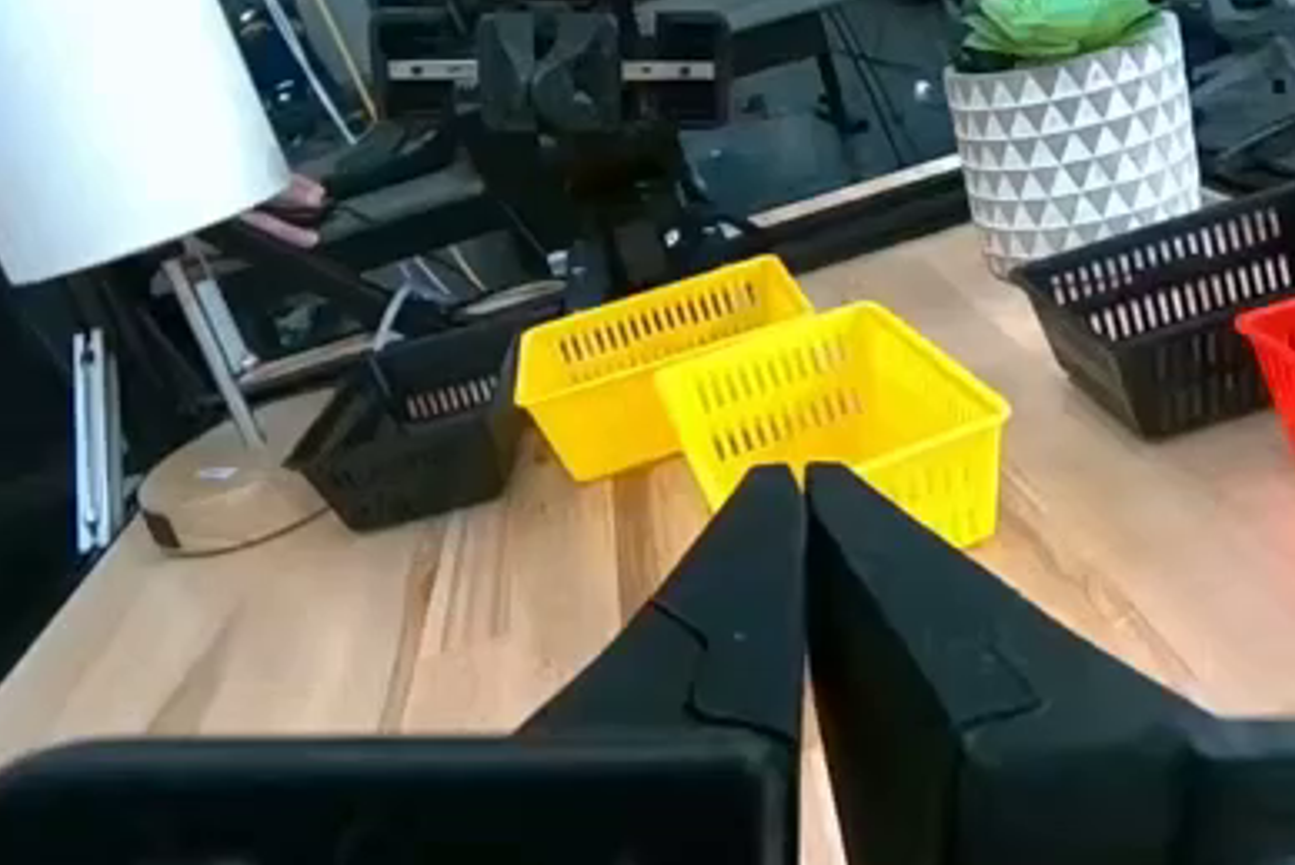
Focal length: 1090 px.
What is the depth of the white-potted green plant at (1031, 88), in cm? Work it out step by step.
True size ≈ 12.7 cm
Edge pixels: (949, 106), (1184, 57)
Size in the image = √((1184 − 949)² + (106 − 57)²) = 240 px
Depth = focal length × true size ÷ size in the image = 1090 × 12.7 ÷ 240 = 57.7 cm
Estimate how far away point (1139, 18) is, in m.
0.581
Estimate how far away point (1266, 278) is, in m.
0.527
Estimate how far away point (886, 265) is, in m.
0.739
